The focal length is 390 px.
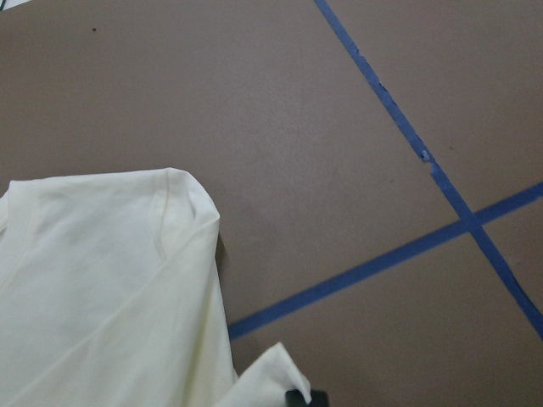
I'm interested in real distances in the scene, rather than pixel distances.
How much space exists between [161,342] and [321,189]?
0.156m

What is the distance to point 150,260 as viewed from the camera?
0.890ft

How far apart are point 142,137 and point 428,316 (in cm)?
26.0

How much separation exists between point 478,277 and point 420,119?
132mm

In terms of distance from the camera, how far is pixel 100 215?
30.2 cm

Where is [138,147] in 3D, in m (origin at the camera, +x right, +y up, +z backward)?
(-0.112, 0.046, -0.329)

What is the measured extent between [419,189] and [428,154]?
0.102 ft

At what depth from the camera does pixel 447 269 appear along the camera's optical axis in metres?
0.268

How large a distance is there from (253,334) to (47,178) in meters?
0.211

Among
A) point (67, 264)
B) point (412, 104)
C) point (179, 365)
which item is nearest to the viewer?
point (179, 365)

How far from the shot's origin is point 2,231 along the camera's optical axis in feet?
1.009

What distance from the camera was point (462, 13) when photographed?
1.183ft

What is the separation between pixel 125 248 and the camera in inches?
11.12

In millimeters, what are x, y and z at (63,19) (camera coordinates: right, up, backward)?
(-215, 189, -402)

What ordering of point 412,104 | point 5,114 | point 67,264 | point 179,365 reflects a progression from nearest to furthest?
point 179,365 → point 67,264 → point 412,104 → point 5,114

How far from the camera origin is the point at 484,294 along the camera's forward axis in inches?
10.21

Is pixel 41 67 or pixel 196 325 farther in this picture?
pixel 41 67

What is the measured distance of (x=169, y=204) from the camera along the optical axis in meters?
0.286

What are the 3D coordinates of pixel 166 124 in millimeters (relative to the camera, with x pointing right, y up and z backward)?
(-91, 67, -337)

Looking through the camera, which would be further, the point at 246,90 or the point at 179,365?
the point at 246,90

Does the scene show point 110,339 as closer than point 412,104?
Yes

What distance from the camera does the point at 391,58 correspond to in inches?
13.64

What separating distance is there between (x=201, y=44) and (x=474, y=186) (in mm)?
269
